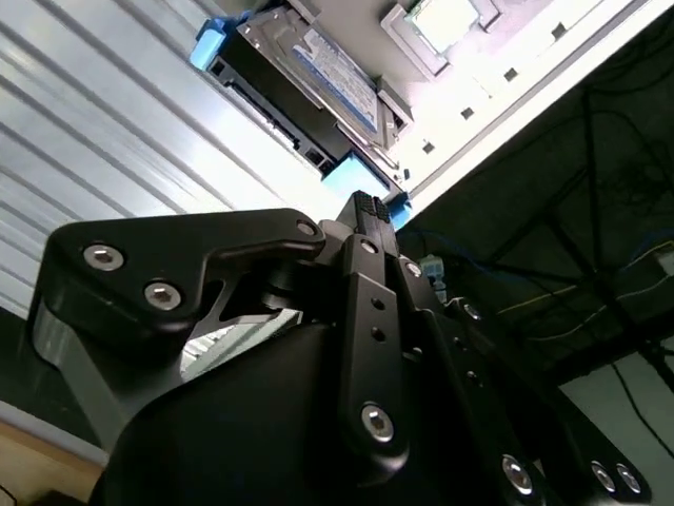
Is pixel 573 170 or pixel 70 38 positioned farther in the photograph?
pixel 573 170

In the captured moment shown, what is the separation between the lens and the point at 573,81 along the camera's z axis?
30.9 cm

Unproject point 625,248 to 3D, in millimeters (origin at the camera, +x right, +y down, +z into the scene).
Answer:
(915, -9, 1302)

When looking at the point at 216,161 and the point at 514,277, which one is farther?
the point at 514,277

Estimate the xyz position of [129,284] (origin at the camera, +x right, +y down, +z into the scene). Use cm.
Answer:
(-3.5, 0.6, 7.0)

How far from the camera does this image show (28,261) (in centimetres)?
43.5

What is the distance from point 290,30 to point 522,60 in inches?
7.27

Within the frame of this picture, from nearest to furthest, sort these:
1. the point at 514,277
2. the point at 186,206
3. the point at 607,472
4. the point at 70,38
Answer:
1. the point at 607,472
2. the point at 70,38
3. the point at 186,206
4. the point at 514,277

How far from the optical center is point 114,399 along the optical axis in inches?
2.52

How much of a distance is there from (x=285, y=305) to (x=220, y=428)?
0.175 ft

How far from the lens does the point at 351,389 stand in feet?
0.222

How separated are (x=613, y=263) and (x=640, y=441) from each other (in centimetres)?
58.7

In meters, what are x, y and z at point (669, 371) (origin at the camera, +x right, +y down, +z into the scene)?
(0.666, 0.241, 0.822)

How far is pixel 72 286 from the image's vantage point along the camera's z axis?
0.066 metres

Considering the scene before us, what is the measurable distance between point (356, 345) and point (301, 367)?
11 mm

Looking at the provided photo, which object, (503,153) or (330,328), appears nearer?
(330,328)

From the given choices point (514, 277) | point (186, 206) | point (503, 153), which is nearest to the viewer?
point (186, 206)

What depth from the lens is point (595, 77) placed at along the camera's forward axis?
1.056m

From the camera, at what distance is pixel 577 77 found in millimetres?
307

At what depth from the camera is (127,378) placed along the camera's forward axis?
68 millimetres

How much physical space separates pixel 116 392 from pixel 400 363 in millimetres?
50

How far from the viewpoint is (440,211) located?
50.59 inches

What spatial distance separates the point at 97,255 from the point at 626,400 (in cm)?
177.7
